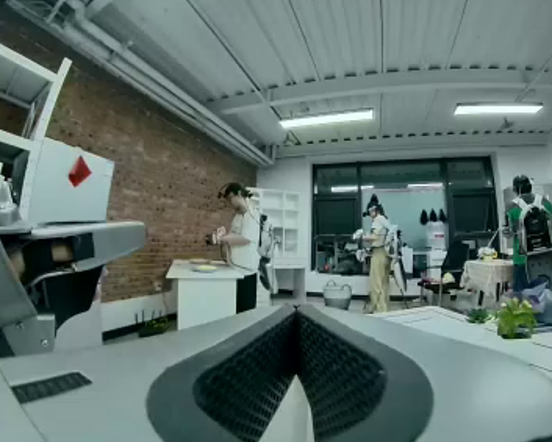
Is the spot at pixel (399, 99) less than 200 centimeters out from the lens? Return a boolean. False
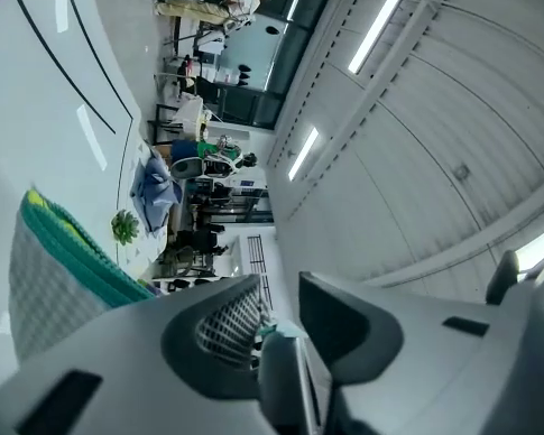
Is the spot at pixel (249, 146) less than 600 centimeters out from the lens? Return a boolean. True
